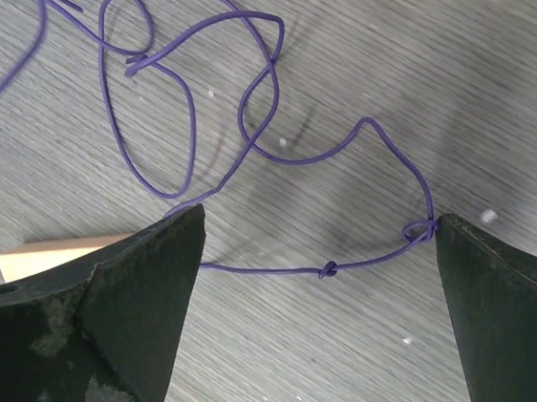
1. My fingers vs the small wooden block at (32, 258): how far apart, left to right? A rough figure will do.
13 cm left, roughly.
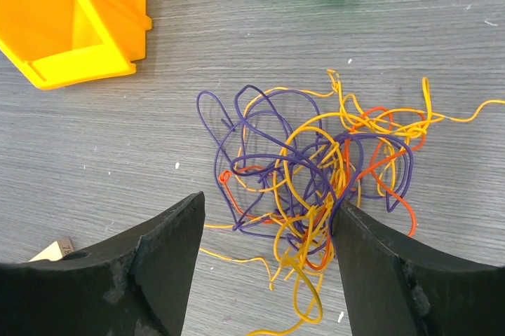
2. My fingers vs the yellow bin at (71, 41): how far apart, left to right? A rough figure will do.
22 cm left, roughly.
